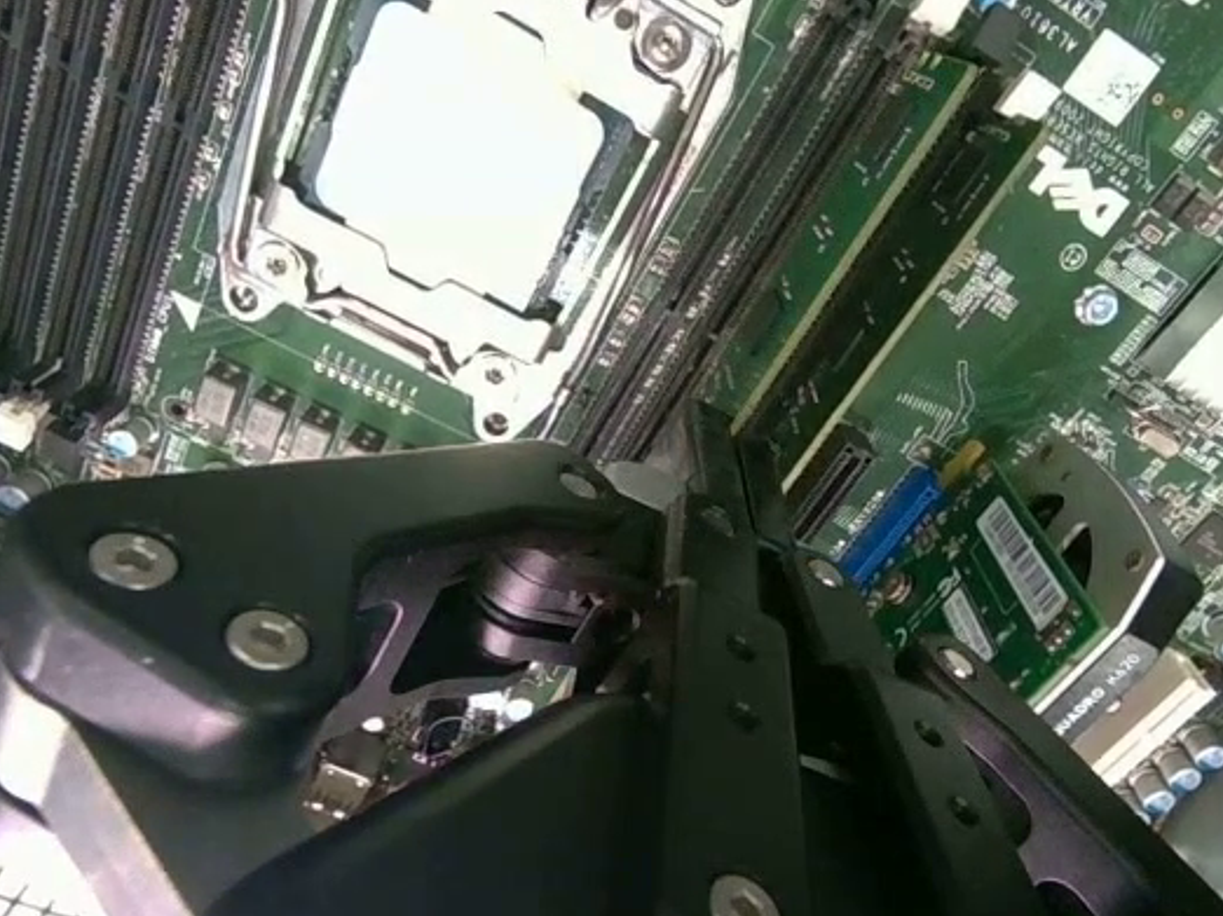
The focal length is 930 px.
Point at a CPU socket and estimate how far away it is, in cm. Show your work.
Pixel: (476, 134)
Edge pixels: (249, 120), (671, 210)
Span in pixels = sqrt((671 - 249)^2 + (210 - 120)^2) = 431 px
Real span ≈ 7.9 cm
Distance from the camera = focal length * real span / span in pixels = 930 * 7.9 / 431 = 17.0 cm
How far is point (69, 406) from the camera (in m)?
0.189
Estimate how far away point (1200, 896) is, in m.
0.096
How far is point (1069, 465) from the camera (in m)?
0.165
